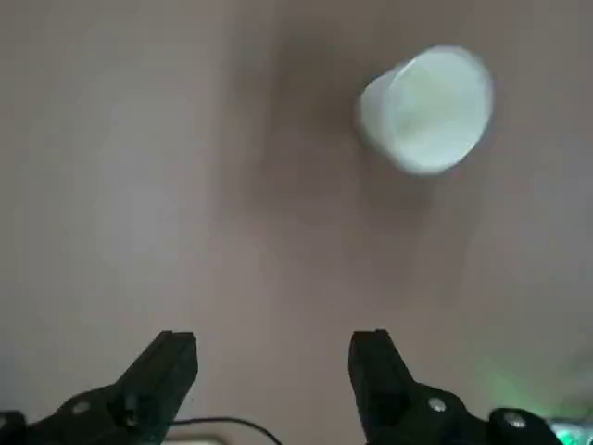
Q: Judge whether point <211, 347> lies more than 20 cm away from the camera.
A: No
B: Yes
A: B
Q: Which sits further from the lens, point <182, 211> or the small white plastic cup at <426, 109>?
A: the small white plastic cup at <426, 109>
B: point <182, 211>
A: B
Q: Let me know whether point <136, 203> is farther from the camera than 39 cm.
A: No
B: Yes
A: A
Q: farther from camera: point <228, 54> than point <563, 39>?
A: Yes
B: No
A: B
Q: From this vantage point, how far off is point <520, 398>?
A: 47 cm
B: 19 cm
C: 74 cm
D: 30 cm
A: A
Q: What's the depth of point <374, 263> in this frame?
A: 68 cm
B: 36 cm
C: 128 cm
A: B
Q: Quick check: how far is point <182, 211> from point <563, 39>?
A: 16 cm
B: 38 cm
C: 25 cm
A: B
